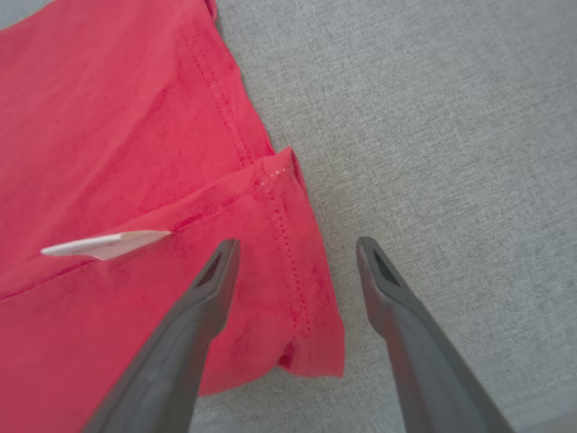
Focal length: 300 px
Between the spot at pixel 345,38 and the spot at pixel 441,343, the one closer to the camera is the spot at pixel 441,343.
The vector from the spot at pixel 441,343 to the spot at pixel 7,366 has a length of 198 mm.
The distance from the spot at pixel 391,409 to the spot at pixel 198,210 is 119 mm.
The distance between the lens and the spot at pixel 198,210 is 141 mm.
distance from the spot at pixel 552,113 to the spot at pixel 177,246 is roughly 177 mm
